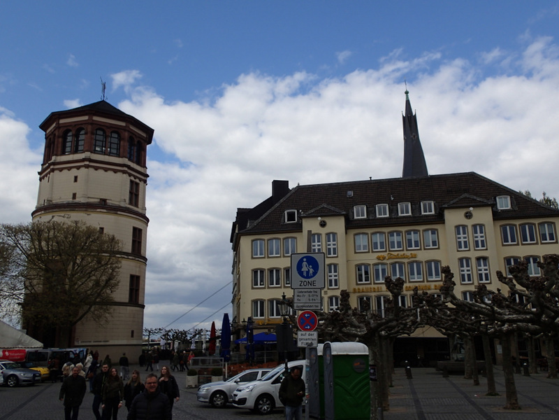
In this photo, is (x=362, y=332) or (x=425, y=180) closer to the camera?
(x=362, y=332)

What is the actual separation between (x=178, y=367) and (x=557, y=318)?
40.5 m

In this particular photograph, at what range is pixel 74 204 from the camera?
5219 centimetres

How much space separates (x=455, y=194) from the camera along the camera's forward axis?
5122 centimetres

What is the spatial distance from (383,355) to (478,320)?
692cm

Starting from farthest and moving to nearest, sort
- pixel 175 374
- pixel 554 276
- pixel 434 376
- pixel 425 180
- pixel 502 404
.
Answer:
1. pixel 425 180
2. pixel 175 374
3. pixel 434 376
4. pixel 502 404
5. pixel 554 276

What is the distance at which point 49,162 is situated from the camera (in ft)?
181

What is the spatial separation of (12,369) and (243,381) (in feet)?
54.2

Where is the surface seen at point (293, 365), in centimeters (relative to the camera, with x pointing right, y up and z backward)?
(49, -531, -1880)

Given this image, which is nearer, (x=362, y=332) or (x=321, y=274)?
(x=321, y=274)

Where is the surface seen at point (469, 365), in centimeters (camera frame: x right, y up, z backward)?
(1102, -903, -3194)

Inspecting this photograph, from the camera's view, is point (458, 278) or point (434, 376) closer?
point (434, 376)

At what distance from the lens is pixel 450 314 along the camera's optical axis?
27.1 metres

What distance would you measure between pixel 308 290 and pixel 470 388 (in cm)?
1724

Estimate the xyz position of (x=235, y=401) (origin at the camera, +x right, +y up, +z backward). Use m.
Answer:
(-1.49, -6.54, -18.81)

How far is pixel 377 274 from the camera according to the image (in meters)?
49.2

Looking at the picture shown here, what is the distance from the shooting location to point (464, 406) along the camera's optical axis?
746 inches

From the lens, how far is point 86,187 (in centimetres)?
5291

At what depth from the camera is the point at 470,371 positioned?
1277 inches

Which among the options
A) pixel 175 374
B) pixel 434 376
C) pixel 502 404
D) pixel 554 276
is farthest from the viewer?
pixel 175 374

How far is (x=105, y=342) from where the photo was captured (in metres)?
50.7

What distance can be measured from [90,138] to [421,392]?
41.5m

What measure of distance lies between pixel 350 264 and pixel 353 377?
34.4m
